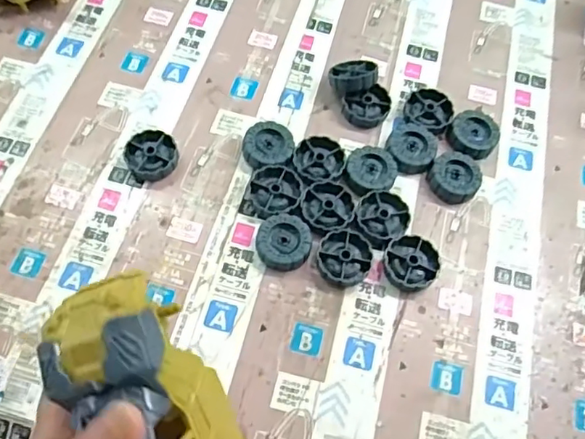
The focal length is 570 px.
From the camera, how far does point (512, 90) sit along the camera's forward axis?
492 millimetres

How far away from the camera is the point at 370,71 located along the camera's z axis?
45.2cm

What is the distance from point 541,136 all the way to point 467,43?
0.109m

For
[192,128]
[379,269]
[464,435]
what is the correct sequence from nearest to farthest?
[464,435]
[379,269]
[192,128]

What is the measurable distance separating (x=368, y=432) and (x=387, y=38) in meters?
0.332

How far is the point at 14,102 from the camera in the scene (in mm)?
456

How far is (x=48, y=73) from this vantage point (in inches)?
18.56

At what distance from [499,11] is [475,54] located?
0.061 meters

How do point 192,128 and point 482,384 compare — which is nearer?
point 482,384

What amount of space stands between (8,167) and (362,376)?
30.2 cm

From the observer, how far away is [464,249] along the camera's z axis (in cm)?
41.8

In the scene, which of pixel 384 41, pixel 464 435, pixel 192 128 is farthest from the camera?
pixel 384 41

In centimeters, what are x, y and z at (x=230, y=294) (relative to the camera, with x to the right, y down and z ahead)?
(-4.3, 5.2, 38.6)

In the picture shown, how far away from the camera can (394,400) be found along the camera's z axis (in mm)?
363

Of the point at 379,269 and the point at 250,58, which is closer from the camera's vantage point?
the point at 379,269

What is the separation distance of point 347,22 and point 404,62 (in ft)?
0.208

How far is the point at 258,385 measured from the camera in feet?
1.181

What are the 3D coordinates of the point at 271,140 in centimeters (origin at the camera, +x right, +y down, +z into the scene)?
(-1.6, -6.0, 43.1)

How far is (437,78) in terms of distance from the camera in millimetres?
488

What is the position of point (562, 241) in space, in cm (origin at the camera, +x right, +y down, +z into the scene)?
(20.2, 1.7, 42.7)

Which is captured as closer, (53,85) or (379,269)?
(379,269)

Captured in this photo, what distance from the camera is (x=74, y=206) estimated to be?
0.414 m

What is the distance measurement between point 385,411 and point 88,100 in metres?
0.328
